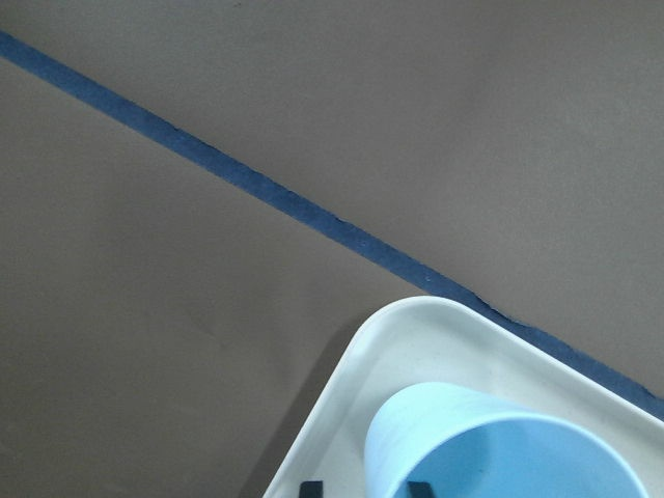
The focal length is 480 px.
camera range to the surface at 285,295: 20.5 cm
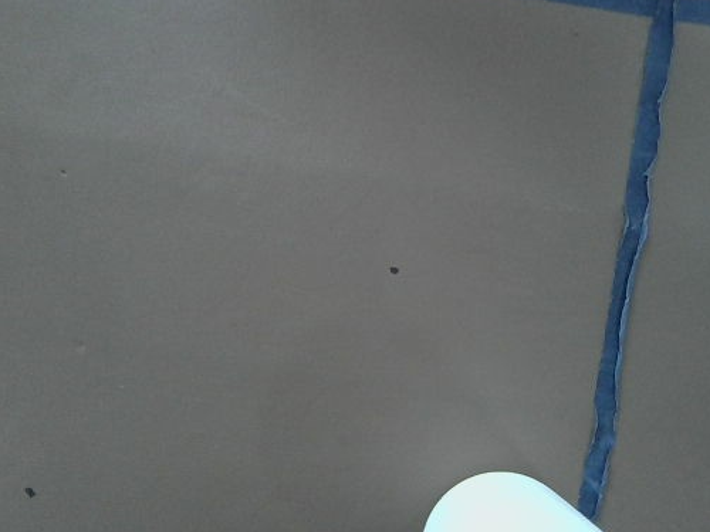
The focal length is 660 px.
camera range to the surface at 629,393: 24.1 cm
